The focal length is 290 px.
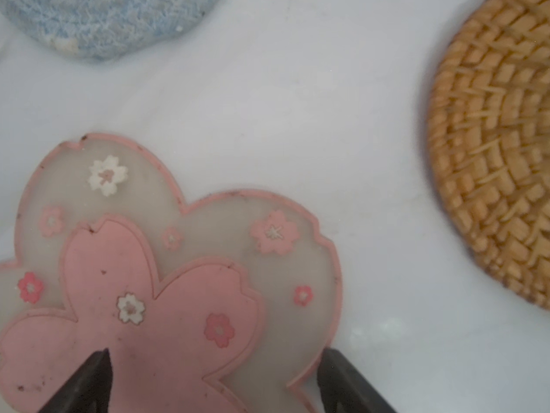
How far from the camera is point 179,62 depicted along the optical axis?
0.10 metres

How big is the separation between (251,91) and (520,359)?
11.6 centimetres

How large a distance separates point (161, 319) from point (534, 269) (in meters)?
0.12

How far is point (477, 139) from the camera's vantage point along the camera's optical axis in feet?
0.34

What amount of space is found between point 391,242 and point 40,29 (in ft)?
0.48

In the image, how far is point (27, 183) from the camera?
0.10 metres

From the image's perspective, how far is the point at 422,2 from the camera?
4.34 inches

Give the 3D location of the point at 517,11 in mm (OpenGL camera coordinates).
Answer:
(73, 57, -107)

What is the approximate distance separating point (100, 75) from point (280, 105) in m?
0.07

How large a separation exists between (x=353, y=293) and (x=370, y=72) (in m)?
0.07

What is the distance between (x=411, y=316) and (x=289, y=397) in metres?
0.05

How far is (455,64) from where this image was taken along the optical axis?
0.10 metres

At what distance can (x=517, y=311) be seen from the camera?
10.9 centimetres

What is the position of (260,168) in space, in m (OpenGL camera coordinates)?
(-0.006, 0.013, -0.104)

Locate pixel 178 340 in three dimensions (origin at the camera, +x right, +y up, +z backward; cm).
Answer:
(-3.3, -4.3, -9.6)

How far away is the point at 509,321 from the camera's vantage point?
10.9 cm

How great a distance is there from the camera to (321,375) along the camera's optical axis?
0.328 feet

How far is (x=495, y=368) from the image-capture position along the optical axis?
10.8 centimetres
